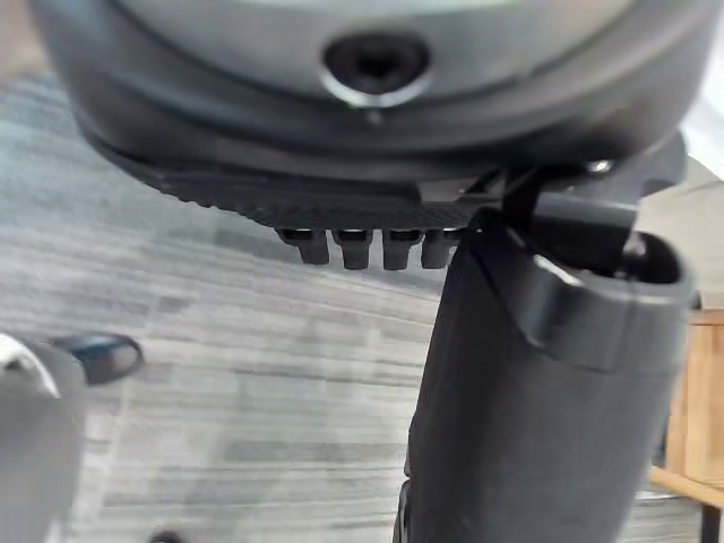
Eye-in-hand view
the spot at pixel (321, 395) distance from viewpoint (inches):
24.8
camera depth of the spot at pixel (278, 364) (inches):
23.6
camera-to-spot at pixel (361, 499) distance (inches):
25.9
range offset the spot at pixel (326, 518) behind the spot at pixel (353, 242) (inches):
19.9
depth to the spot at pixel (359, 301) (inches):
25.8
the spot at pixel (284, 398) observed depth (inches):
23.8
